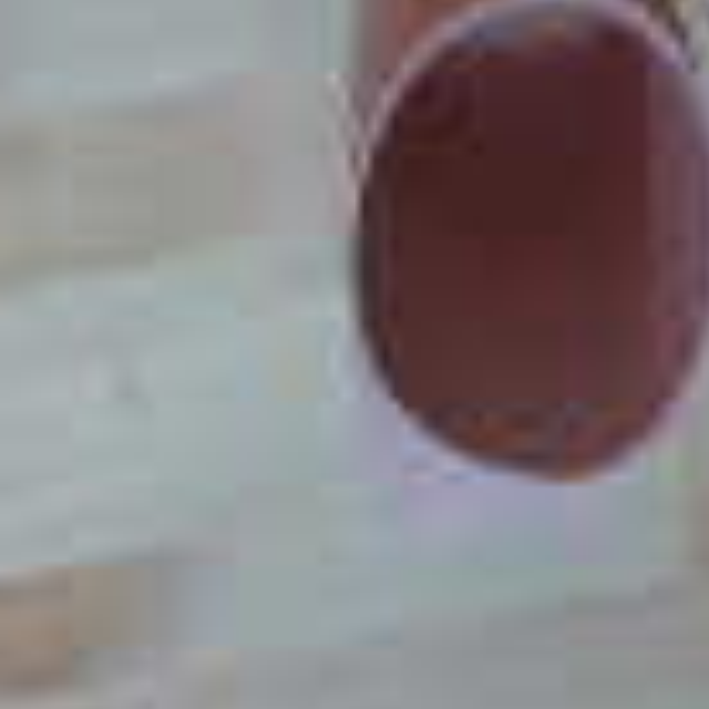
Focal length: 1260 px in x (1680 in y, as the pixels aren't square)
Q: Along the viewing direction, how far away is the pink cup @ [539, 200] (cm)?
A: approximately 32.1 centimeters
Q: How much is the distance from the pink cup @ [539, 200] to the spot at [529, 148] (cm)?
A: approximately 1.8 centimeters
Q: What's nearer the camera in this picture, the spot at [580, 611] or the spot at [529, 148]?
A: the spot at [529, 148]
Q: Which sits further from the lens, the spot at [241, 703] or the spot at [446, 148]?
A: the spot at [241, 703]
